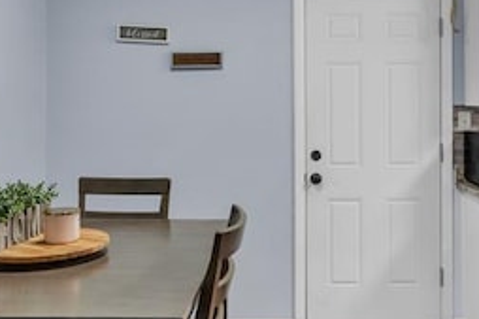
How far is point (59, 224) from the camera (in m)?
1.96
